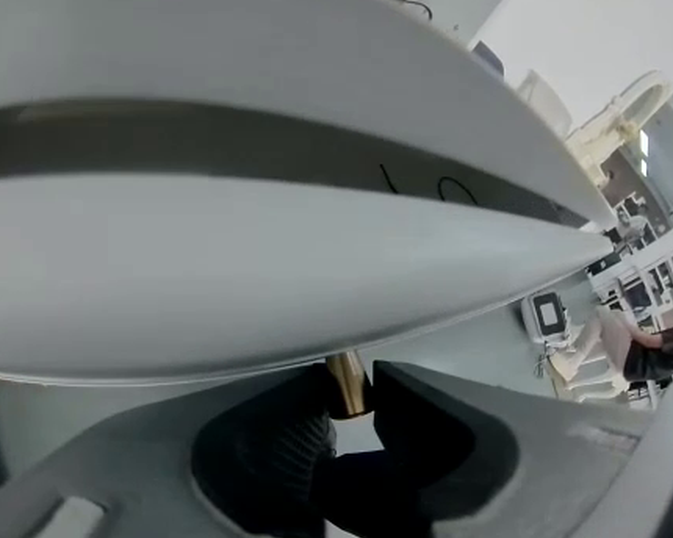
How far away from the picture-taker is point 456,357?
932mm

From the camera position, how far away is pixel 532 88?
0.522 metres

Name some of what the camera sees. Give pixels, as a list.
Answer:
- small brass knob (346, 380)

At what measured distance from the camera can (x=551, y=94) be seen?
0.553 metres

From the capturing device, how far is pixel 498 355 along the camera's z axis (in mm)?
1022

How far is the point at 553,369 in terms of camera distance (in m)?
1.116

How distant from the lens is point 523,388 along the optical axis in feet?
3.252

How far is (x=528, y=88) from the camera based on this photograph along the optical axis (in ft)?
1.752

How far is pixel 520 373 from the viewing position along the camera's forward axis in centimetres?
102.4
